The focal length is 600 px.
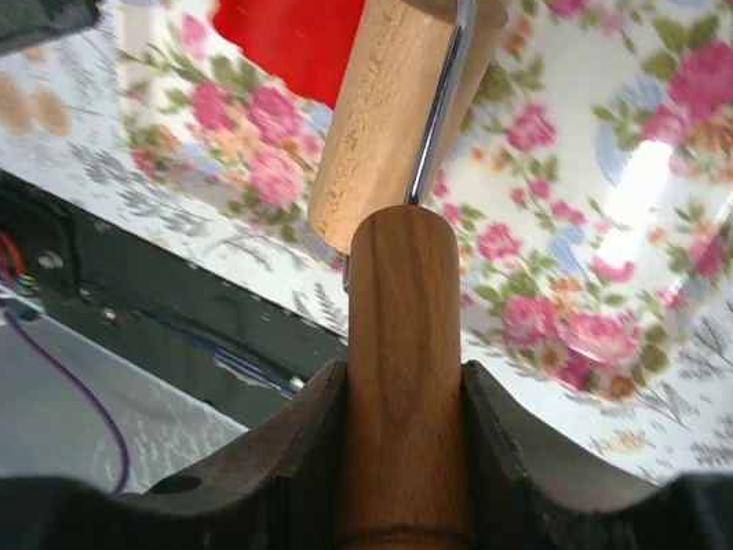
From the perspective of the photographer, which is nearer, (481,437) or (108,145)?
(481,437)

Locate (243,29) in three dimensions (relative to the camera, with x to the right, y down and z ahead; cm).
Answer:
(-5.1, -10.3, 25.7)

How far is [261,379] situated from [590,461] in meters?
0.336

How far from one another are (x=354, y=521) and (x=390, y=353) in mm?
35

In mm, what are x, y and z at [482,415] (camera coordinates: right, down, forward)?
(21, 25, 104)

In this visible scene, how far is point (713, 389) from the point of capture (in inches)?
9.76

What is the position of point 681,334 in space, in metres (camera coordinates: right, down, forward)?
(0.125, 0.024, 0.227)

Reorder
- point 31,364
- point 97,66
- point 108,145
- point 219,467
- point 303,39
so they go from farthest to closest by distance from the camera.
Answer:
point 31,364 > point 108,145 > point 97,66 > point 303,39 > point 219,467

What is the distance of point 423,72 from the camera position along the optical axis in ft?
0.544

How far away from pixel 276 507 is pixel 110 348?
17.38 inches

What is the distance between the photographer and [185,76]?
0.313 metres

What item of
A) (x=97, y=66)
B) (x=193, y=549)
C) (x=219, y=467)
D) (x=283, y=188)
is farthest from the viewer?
(x=97, y=66)

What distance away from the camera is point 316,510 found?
10.0 cm

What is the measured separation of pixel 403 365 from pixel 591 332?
6.66 inches

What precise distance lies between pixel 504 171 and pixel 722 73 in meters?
0.086

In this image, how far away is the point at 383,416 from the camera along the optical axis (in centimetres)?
11.5

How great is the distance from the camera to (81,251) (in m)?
0.437

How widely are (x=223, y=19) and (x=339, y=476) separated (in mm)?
214

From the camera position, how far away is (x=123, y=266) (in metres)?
0.421

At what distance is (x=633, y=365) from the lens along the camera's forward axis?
0.254 metres

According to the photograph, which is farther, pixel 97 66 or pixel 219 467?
pixel 97 66

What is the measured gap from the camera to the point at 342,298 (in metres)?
0.332
